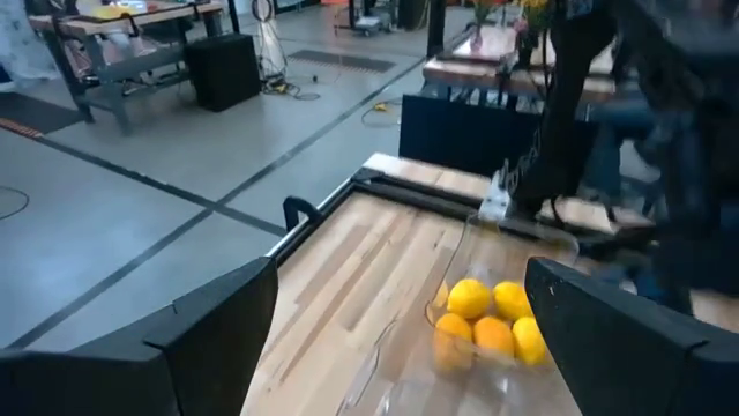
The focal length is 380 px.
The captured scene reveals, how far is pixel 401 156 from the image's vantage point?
2002mm

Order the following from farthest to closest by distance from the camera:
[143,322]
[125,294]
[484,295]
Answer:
[125,294]
[484,295]
[143,322]

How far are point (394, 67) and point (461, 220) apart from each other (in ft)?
13.34

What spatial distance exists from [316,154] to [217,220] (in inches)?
36.39

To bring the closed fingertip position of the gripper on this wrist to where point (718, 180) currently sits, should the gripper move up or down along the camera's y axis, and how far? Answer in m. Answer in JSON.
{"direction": "up", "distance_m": 0.042}

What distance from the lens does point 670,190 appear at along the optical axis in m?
0.31

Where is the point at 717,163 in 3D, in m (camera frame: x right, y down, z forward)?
(0.264, -0.036, 0.282)

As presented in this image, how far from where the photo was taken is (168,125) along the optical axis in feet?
10.64

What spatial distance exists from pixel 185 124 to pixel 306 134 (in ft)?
3.71

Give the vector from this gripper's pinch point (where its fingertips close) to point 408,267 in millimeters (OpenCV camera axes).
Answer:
(54, 82, 560)

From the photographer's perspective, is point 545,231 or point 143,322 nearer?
point 143,322

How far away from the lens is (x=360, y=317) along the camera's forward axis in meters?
0.58

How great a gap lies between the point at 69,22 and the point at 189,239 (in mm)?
2038

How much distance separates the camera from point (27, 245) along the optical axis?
2.02 metres

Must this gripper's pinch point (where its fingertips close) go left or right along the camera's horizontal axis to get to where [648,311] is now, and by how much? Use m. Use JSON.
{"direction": "right", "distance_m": 0.043}

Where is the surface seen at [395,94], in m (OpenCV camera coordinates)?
(0.236, -1.178, 3.768)

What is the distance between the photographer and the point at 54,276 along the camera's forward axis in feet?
6.02

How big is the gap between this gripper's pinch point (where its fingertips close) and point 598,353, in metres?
0.05

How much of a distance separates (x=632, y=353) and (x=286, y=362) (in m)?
0.52

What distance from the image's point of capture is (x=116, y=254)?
1.96 meters

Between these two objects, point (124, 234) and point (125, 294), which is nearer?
point (125, 294)

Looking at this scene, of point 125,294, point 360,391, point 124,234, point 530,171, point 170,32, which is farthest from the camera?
point 170,32

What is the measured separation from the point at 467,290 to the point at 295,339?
0.27 m

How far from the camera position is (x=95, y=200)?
2346 mm

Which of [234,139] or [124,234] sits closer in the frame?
[124,234]

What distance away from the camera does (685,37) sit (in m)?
0.31

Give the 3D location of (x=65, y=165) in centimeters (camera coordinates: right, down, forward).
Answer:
(-225.0, -33.2, 271.1)
